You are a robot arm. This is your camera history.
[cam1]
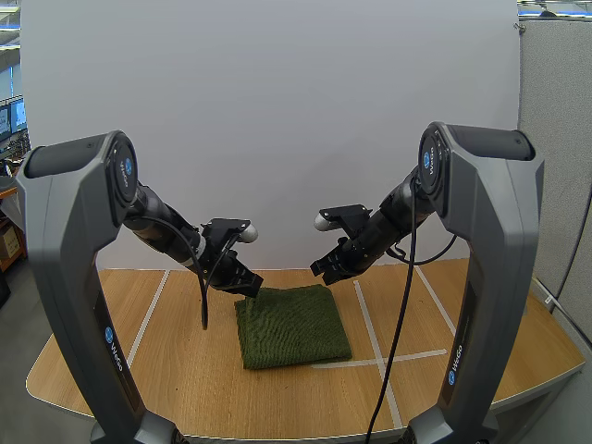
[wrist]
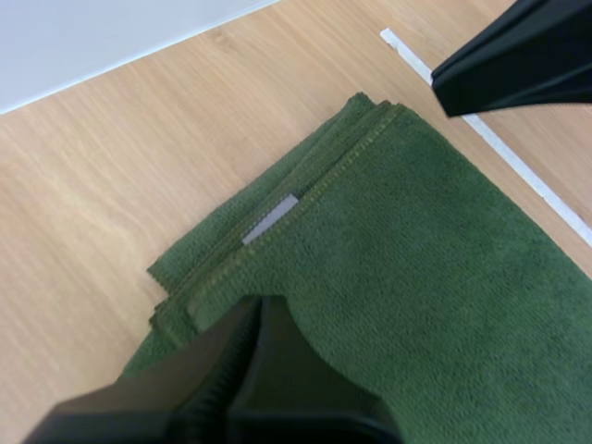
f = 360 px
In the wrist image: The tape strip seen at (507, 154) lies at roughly 24.9 cm from the camera.
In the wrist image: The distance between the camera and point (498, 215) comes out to 18.8 cm.
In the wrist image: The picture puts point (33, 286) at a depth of 15.2 cm.
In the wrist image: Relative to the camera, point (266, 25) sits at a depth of 23.8 cm.
